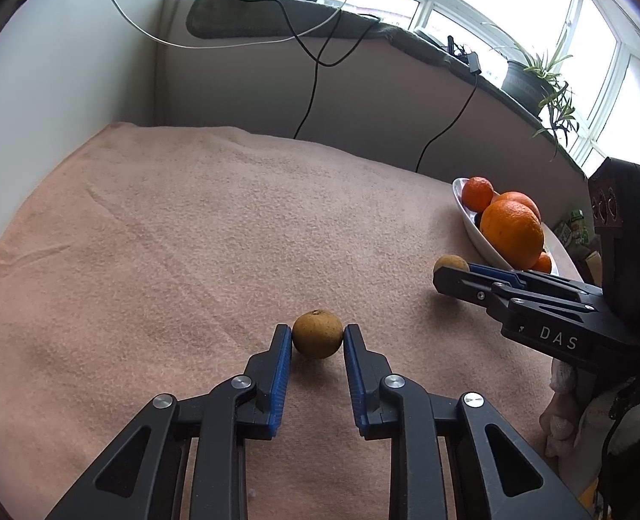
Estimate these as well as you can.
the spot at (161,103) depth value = 13 inches
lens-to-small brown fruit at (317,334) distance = 4 inches
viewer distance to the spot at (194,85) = 13 inches
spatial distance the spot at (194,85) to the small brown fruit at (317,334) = 17 inches
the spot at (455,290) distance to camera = 6 inches
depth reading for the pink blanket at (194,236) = 6 inches
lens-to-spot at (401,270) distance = 7 inches
